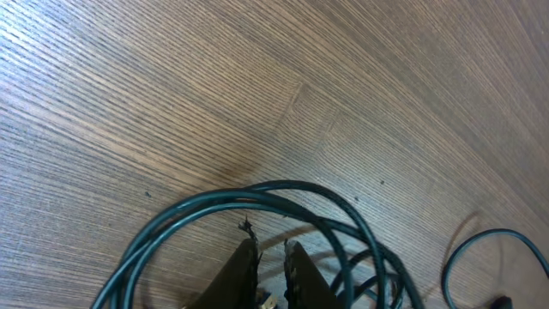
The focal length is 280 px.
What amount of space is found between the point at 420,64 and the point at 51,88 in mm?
257

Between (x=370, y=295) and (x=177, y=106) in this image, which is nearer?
(x=177, y=106)

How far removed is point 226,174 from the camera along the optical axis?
7.03 inches

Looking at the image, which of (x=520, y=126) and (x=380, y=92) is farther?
(x=520, y=126)

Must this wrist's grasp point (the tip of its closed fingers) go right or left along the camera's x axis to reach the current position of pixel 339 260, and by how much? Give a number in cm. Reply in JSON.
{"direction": "right", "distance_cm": 5.2}

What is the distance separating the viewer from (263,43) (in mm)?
176

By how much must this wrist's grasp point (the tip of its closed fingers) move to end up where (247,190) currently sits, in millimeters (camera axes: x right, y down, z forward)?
(-17, -11, 85)

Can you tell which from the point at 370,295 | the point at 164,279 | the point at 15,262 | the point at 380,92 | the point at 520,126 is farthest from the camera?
the point at 520,126

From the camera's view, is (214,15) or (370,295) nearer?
(214,15)

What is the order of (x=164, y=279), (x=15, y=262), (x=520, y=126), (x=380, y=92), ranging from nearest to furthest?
(x=15, y=262) → (x=164, y=279) → (x=380, y=92) → (x=520, y=126)

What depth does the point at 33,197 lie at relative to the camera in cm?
14.0

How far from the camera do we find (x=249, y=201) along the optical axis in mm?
181

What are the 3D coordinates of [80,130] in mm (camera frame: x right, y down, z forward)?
(-101, -13, 143)

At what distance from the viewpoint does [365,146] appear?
0.733ft

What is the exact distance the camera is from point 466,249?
306mm

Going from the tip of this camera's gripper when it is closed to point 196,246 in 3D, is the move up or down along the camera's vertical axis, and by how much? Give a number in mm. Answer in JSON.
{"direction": "down", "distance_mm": 25}

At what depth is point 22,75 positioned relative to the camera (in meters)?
0.131

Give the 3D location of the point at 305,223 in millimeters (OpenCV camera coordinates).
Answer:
(23, 52, 211)

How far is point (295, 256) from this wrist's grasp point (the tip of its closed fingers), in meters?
0.018

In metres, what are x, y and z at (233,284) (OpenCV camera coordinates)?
(-0.009, 0.029, 0.063)

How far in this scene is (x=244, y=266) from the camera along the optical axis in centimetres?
7.2

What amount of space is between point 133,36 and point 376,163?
7.59 inches

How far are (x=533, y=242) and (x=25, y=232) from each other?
0.530 m

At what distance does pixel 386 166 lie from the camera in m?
0.236

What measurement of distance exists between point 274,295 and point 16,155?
0.181 m

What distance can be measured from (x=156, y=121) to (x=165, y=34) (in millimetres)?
48

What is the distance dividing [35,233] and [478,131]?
0.364m
